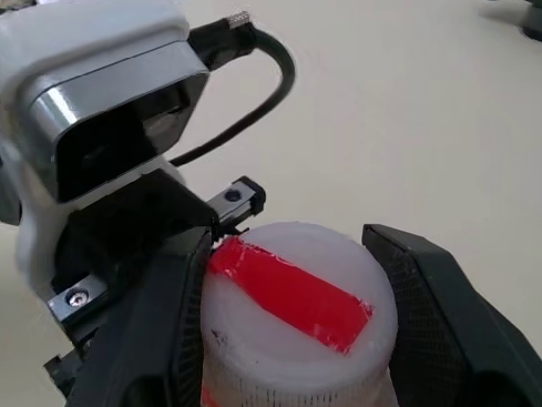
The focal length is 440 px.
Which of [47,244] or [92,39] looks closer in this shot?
[92,39]

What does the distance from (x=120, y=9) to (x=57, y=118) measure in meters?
0.030

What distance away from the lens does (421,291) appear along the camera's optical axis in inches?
2.91

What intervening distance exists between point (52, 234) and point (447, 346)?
12.0 centimetres

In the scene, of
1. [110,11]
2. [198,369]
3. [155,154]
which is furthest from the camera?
[155,154]

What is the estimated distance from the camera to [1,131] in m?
0.099

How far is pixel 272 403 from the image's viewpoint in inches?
2.93

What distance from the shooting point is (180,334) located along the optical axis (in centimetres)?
6.4

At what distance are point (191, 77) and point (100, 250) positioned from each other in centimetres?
6.3

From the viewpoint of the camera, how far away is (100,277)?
130 mm

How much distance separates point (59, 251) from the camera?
0.469 ft

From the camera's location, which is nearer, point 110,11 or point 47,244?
point 110,11

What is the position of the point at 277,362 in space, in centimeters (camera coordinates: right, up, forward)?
(0.1, -2.7, 7.4)

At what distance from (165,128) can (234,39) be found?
0.136 feet

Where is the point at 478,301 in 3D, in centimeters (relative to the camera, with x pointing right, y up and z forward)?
(3.3, -1.6, 7.1)

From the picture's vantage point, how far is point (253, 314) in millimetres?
78

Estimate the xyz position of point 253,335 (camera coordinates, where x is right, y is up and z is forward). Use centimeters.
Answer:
(-0.3, -2.3, 7.6)

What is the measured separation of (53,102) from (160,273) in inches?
1.67

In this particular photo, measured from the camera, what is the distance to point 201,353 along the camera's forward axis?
7.6cm

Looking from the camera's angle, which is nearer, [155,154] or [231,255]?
[231,255]

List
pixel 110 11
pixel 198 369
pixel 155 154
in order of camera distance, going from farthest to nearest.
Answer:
pixel 155 154 → pixel 110 11 → pixel 198 369

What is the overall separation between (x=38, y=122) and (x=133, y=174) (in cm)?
6.0

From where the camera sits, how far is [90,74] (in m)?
0.090
